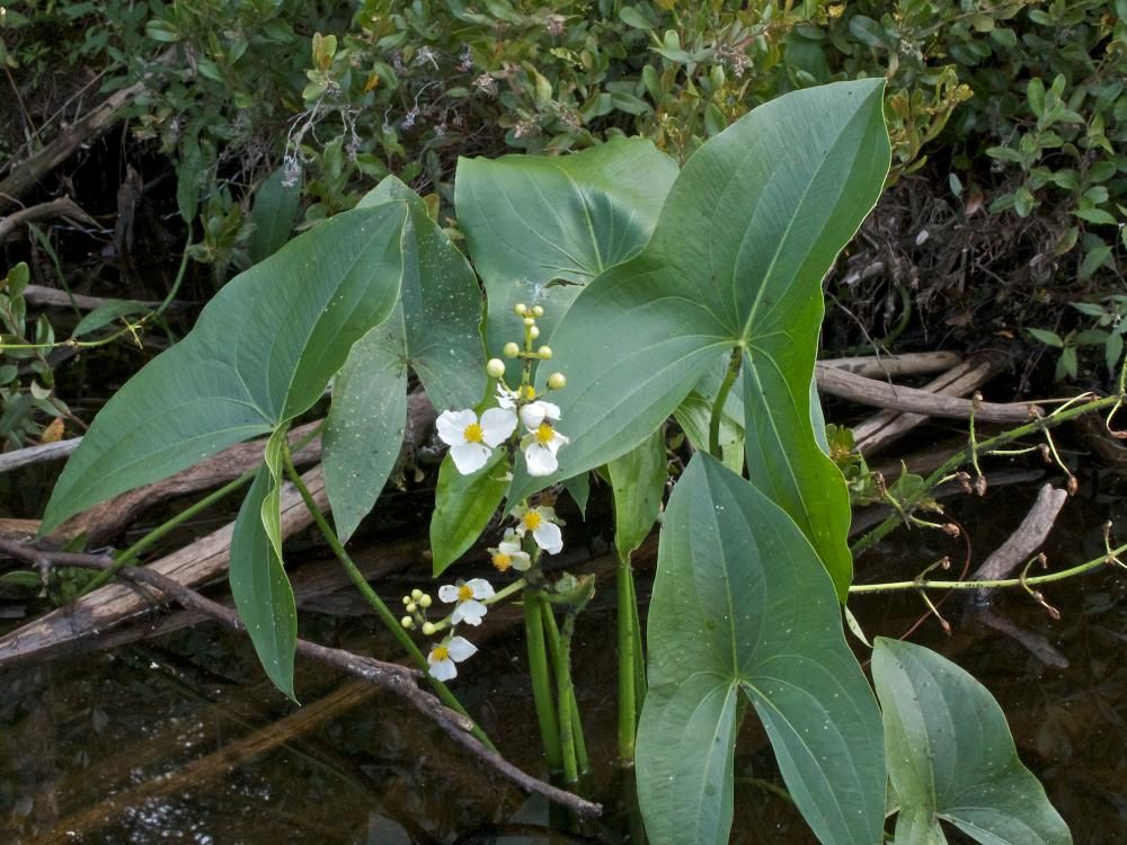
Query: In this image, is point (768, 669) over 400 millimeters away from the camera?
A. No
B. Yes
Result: B
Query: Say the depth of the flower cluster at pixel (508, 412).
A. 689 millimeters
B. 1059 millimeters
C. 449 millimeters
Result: A
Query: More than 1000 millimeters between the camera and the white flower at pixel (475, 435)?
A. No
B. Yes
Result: A
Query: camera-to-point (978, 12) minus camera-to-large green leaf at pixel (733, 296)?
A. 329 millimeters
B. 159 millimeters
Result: A
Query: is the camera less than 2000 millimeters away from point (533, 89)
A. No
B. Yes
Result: B
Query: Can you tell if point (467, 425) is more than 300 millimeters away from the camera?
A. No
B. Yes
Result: B
